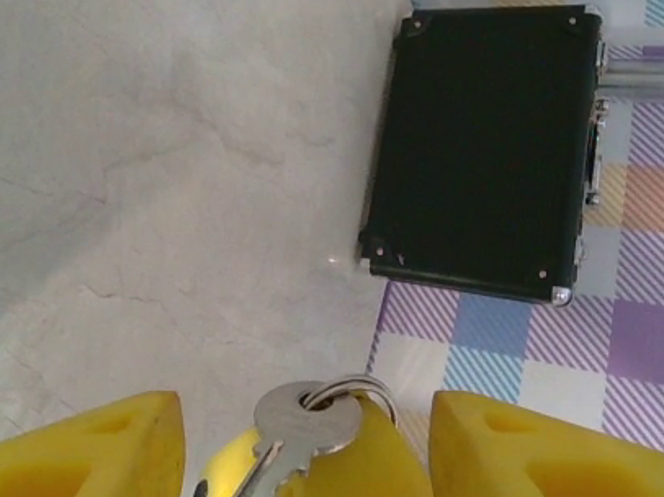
How far is the black case at (489, 154) from the silvery key at (287, 445)? Report lengths in inches.
around 22.8 inches

Could you check which is nearer to the camera, the black case or the silvery key?
the silvery key

need width of the black case
Report lengths in inches.
around 8.7 inches

